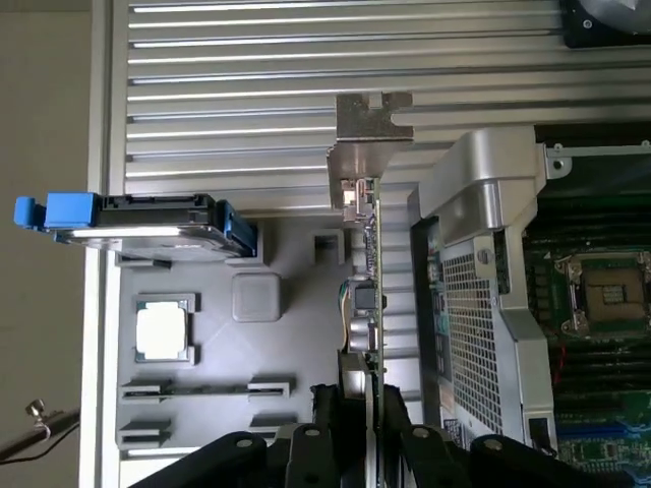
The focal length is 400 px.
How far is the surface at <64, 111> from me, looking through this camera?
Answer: 1357 millimetres
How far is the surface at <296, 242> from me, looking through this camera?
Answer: 382 millimetres
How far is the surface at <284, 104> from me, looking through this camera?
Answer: 404 millimetres
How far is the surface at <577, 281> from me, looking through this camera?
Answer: 362 millimetres
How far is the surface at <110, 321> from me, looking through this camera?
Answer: 376 millimetres
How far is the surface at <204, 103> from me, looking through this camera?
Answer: 404 millimetres
